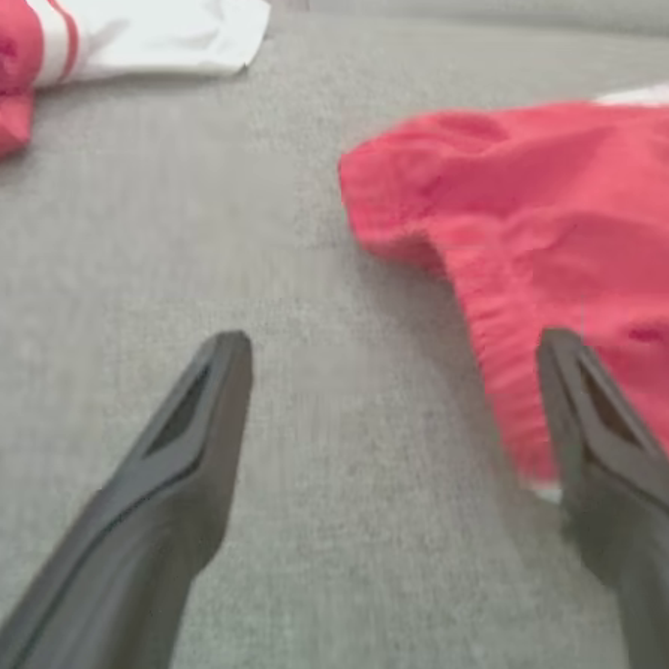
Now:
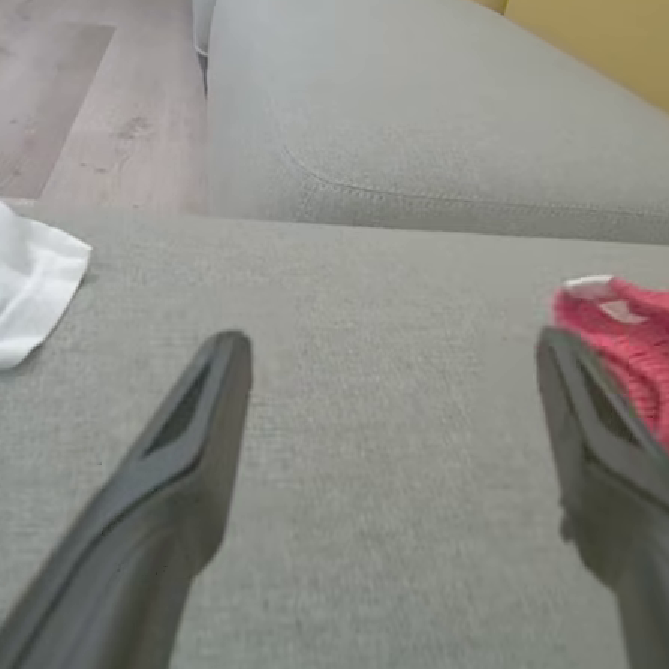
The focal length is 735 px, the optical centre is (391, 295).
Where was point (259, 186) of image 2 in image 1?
[376, 15]
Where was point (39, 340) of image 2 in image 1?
[245, 62]
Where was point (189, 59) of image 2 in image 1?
out of view
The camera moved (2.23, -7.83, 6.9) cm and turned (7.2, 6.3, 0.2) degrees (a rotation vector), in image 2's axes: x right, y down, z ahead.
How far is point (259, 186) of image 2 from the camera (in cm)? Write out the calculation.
Match in image 1: (376, 15)
Lens distortion: small
With the camera's turn undone = (376, 15) rotated by (-7.2, -6.3, -0.2) degrees = (296, 115)
Parallax in y = 115 - 186 = -71 px
Pixels from centre = 115 - 295 = -180 px
Depth = (focal length * move down - pixels from centre * move ahead) / parallax = (735 * (-7.83) - (-180) * 6.9) / (-71) = (-5755.05 - (-1242)) / (-71) = -4513.05 / (-71) = 63.6 cm
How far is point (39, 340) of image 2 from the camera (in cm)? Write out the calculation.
Match in image 1: (245, 62)
Lens distortion: small
With the camera's turn undone = (245, 62) rotated by (-7.2, -6.3, -0.2) degrees = (164, 156)
Parallax in y = 156 - 340 = -184 px
Pixels from centre = 156 - 295 = -139 px
Depth = (focal length * move down - pixels from centre * move ahead) / parallax = (735 * (-7.83) - (-139) * 6.9) / (-184) = (-5755.05 - (-959.1)) / (-184) = -4795.95 / (-184) = 26.1 cm
